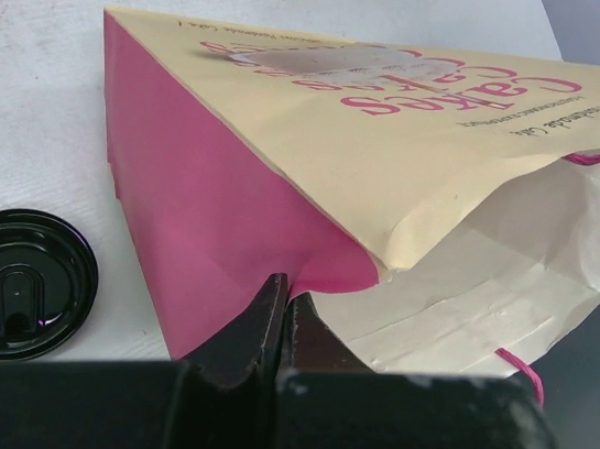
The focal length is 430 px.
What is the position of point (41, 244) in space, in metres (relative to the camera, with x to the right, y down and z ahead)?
(-0.167, 0.013, 0.277)

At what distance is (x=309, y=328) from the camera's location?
9.6 centimetres

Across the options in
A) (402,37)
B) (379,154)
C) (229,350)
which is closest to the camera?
(229,350)

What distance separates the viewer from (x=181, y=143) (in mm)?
189

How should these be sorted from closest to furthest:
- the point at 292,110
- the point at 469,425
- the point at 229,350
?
the point at 469,425 → the point at 229,350 → the point at 292,110

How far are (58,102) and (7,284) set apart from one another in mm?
137

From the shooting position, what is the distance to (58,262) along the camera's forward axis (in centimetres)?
28.1

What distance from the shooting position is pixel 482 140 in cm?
14.1

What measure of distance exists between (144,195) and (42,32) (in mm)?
185

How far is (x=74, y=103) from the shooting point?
0.323 metres

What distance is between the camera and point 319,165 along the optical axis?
0.436 feet

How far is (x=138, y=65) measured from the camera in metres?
0.228

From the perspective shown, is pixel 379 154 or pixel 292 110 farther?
pixel 292 110

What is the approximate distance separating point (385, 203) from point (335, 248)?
18 millimetres

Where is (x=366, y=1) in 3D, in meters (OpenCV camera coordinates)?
(0.073, -0.246, 0.481)

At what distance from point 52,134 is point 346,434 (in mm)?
346

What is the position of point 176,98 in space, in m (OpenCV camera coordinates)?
(-0.054, -0.055, 0.190)

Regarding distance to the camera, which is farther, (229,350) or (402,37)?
(402,37)

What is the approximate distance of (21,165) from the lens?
30.1 cm

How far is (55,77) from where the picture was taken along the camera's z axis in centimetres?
31.9

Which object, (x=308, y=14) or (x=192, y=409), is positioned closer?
(x=192, y=409)

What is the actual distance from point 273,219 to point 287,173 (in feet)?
0.053

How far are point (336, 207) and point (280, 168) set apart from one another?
2.5cm
